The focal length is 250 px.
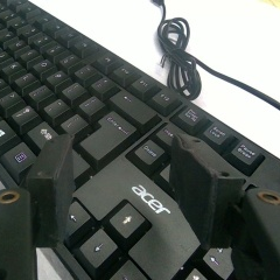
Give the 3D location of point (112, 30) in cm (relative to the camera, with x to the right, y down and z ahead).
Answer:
(-2.9, -11.5, 26.5)

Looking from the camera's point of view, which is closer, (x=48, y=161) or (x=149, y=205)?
(x=48, y=161)

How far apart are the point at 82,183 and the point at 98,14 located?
0.221m

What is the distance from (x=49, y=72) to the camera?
18.4cm

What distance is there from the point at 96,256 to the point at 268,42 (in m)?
0.275

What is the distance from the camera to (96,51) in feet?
0.674

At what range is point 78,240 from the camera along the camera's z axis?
0.120 meters

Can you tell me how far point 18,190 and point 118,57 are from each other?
0.158 metres

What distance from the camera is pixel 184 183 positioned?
9.2 centimetres

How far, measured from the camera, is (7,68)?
7.11 inches

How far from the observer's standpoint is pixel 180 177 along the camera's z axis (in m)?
0.095

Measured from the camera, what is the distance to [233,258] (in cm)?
7.7

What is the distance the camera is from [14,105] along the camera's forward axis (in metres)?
0.160

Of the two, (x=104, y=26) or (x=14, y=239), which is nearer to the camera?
(x=14, y=239)

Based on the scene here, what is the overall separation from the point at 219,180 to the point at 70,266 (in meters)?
0.081

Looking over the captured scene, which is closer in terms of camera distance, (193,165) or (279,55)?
(193,165)

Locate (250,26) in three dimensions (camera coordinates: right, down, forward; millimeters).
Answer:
(120, -126, 302)
